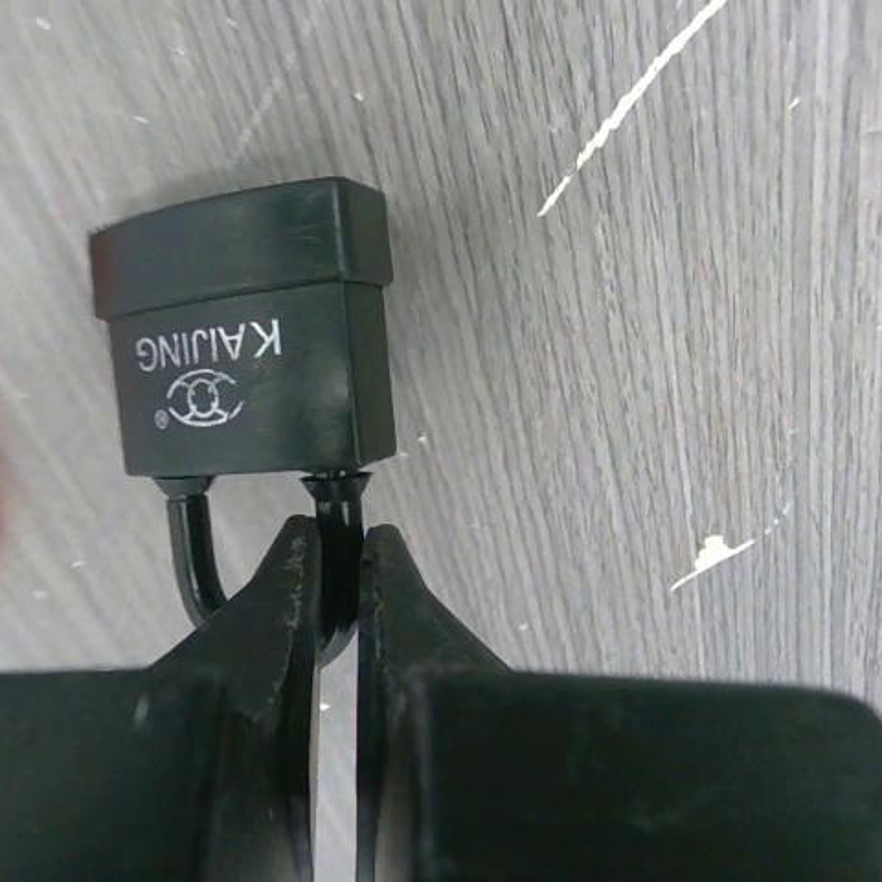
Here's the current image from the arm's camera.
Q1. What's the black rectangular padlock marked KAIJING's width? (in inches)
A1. That'd be about 2.0 in.

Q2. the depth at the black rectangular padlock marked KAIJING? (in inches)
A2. Roughly 5.2 in.

